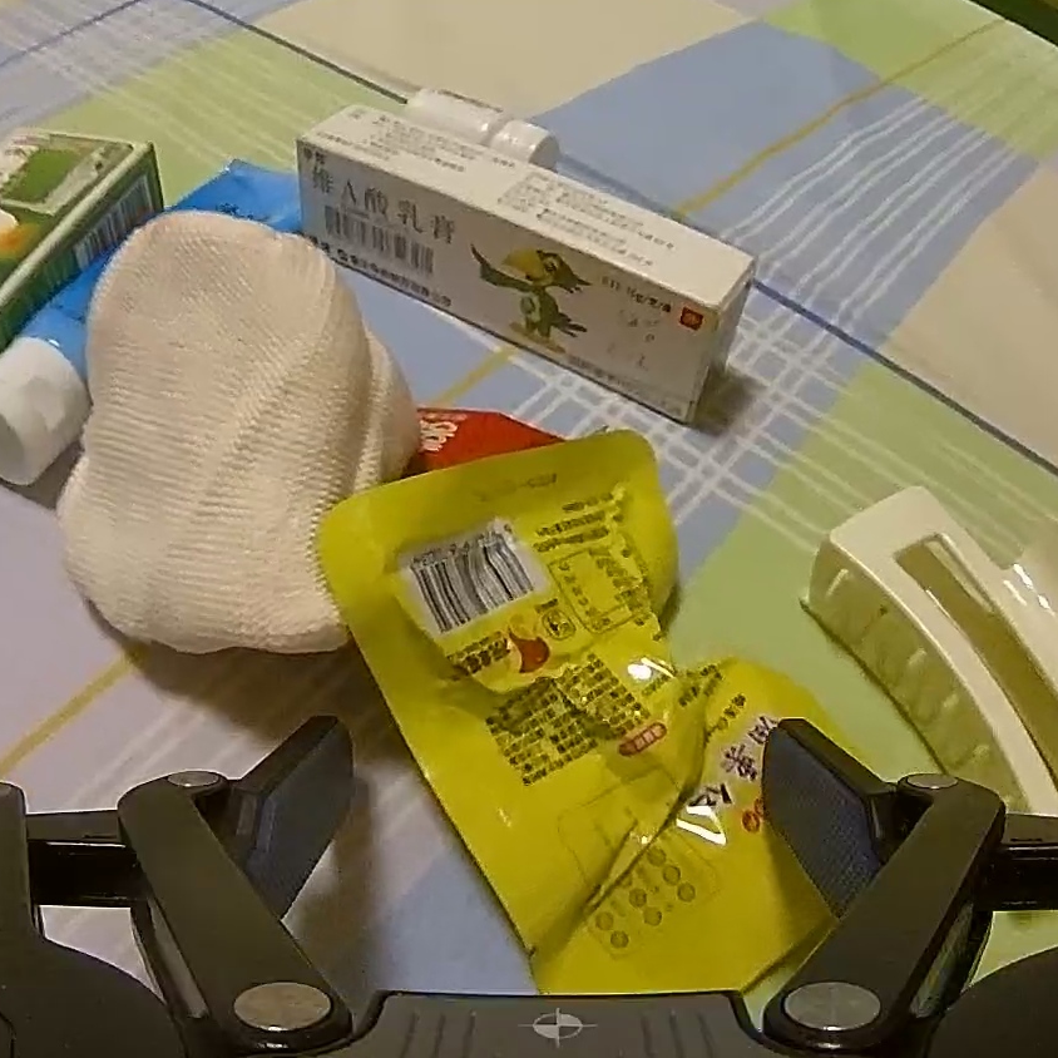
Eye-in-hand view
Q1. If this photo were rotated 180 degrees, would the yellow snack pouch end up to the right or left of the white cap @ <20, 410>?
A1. Left

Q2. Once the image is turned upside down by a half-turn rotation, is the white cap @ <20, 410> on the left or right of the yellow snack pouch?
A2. Right

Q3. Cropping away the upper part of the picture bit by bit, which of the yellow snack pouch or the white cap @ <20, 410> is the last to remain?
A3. The yellow snack pouch

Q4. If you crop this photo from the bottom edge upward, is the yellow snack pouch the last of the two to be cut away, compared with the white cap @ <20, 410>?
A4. No

